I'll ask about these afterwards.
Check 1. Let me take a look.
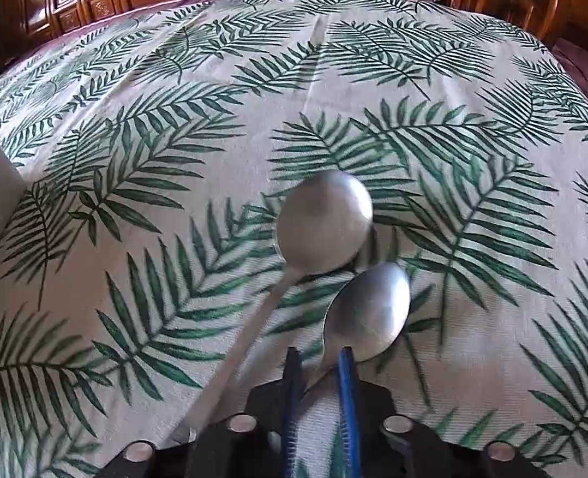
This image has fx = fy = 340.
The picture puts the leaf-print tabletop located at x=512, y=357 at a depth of 0.116 m.
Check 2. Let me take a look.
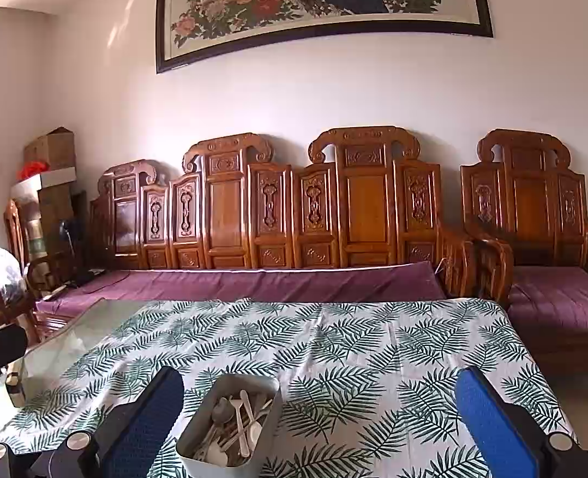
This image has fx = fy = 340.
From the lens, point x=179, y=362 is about 0.712 m away.
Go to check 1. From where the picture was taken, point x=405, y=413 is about 0.110 m away.
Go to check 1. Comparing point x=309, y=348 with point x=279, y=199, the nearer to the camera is point x=309, y=348.
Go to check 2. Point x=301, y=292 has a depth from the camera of 1.288 m.
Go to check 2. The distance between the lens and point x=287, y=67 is 1.549 m.
